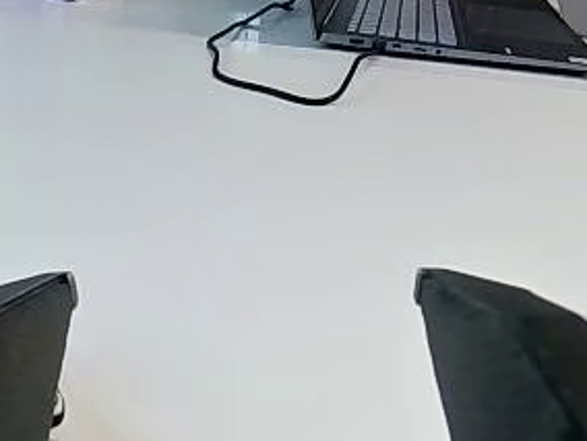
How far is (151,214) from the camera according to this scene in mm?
300

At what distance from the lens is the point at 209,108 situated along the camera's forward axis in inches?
16.54

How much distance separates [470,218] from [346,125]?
122mm

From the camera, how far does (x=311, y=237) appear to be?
0.30 meters

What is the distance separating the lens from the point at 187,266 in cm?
26.8

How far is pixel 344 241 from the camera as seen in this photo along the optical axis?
298 mm

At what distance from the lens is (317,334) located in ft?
0.78

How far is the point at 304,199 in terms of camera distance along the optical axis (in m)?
0.33

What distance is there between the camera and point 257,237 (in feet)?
0.96

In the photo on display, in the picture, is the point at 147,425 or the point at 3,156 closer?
the point at 147,425

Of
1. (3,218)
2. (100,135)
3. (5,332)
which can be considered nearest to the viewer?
(5,332)

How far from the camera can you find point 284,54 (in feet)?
1.77

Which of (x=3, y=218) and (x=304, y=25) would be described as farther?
(x=304, y=25)

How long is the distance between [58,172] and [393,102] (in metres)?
0.25

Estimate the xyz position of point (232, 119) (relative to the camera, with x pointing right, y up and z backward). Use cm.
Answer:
(-4.0, 6.6, -41.0)

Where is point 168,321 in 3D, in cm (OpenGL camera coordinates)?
(-4.8, -3.9, -23.4)

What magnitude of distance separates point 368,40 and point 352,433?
437 millimetres

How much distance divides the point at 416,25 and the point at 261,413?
51.1cm

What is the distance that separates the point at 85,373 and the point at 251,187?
152 millimetres

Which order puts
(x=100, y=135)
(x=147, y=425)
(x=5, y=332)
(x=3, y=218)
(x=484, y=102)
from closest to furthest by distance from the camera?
1. (x=5, y=332)
2. (x=147, y=425)
3. (x=3, y=218)
4. (x=100, y=135)
5. (x=484, y=102)

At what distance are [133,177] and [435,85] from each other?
27.7cm

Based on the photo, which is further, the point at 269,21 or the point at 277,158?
the point at 269,21

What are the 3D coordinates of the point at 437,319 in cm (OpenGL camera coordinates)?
(2.2, -1.5, -9.8)
